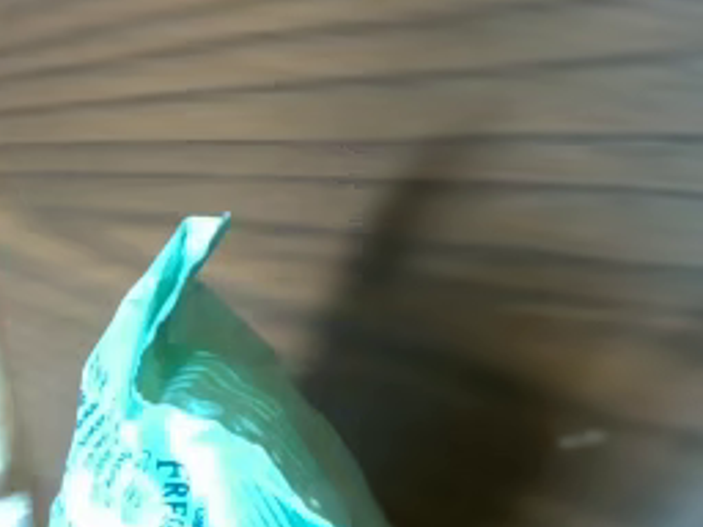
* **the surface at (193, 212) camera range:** 16 centimeters
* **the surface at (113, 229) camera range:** 18 centimeters
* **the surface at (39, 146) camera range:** 19 centimeters
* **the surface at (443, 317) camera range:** 13 centimeters
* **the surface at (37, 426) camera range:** 22 centimeters
